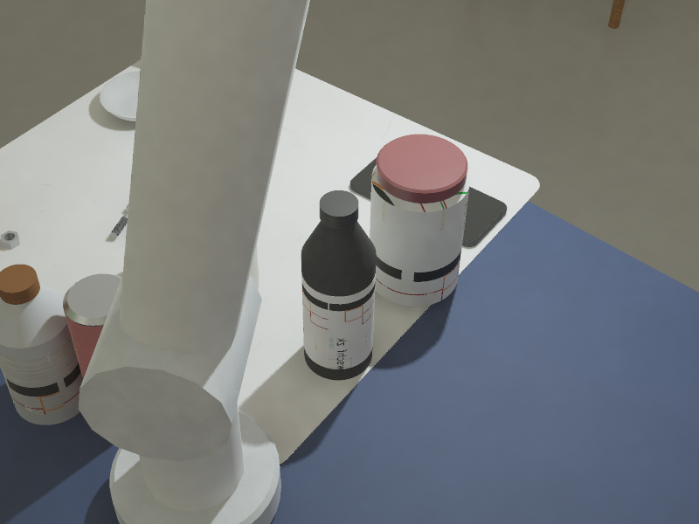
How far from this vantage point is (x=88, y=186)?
105.1 cm

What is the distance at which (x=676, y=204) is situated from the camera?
7.116 ft

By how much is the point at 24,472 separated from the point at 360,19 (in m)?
2.042

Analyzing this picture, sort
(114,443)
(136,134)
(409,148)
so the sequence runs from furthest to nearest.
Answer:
1. (409,148)
2. (114,443)
3. (136,134)

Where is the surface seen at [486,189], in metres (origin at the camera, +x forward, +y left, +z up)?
(1.055, -0.141, 0.075)

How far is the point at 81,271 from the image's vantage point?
96.5cm

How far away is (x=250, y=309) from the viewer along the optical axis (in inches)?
26.87

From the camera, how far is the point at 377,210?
0.877m

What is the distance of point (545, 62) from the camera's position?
99.88 inches

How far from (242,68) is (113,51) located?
2195 millimetres

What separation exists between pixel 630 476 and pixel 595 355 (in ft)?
0.407

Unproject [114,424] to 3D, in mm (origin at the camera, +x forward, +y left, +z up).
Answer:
(650, 150, -104)

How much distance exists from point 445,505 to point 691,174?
164.3cm

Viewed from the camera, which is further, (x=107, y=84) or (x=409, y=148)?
(x=107, y=84)

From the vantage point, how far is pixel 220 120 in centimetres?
48.6

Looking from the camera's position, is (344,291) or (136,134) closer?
(136,134)

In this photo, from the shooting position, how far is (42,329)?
77.4 cm
